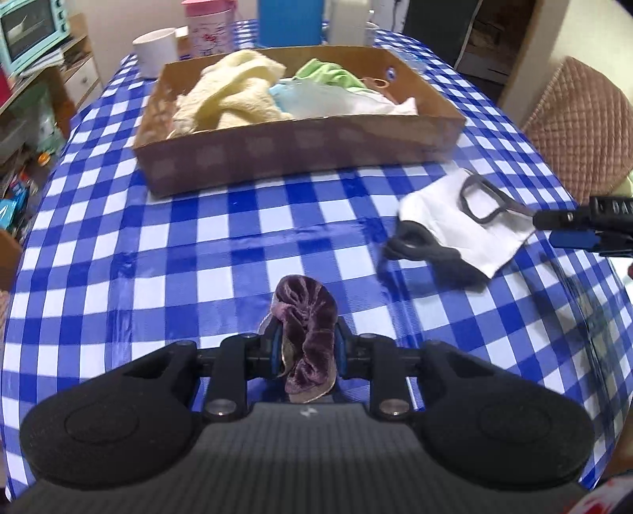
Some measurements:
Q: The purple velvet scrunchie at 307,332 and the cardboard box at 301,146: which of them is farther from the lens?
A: The cardboard box
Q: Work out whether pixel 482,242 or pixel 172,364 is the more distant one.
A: Pixel 482,242
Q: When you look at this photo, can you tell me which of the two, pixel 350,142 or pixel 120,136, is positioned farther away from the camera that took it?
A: Pixel 120,136
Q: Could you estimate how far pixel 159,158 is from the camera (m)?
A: Around 0.223 meters
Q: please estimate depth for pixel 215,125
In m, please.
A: Around 0.251 meters
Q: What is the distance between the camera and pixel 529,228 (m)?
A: Around 0.244 meters
